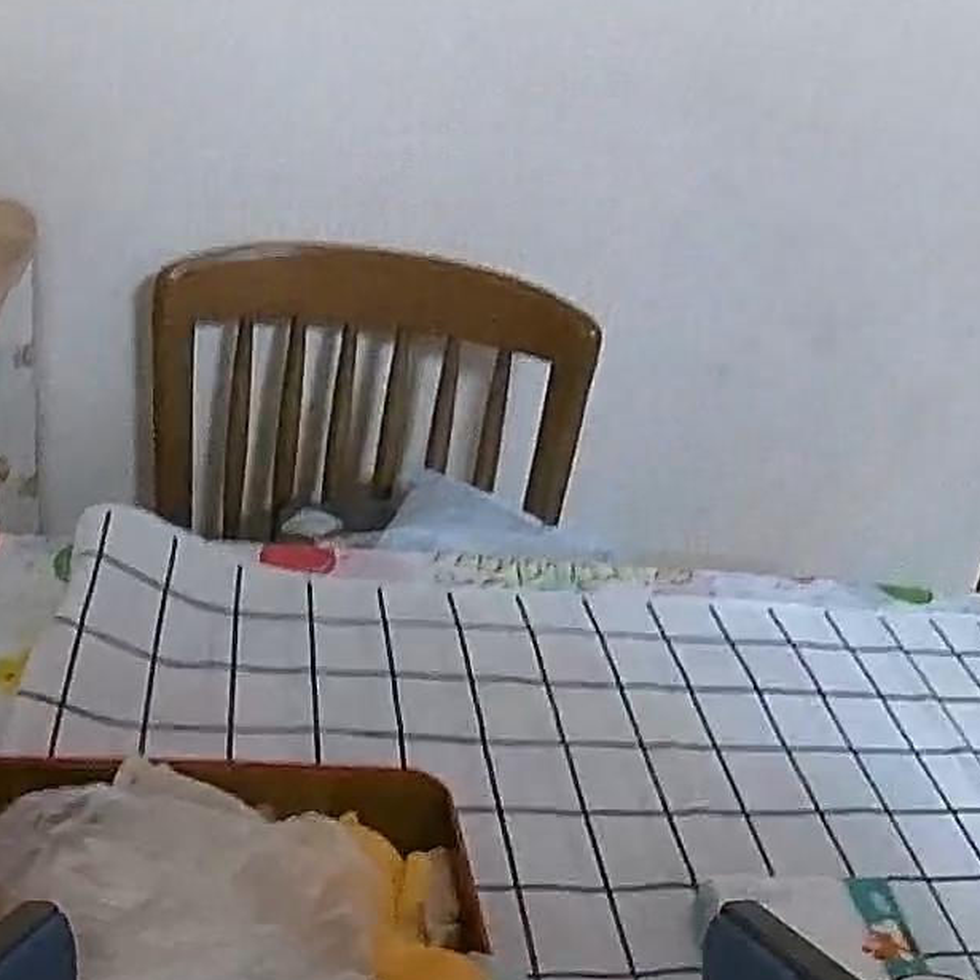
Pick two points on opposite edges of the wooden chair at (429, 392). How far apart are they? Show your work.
Actual span ≈ 46.7 cm
Opposite edges: (139, 392), (588, 392)
Apparent span = 588 - 139 = 449 px
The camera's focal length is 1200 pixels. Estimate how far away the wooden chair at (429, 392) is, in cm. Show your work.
Depth = focal length × actual span / apparent span = 1200 × 46.7 / 449 = 124.8 cm
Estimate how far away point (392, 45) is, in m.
1.132
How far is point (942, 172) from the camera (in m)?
1.279
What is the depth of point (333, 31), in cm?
111.6
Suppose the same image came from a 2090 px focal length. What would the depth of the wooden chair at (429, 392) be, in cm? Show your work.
Depth = focal length × actual span / apparent span = 2090 × 46.7 / 449 = 217.4 cm
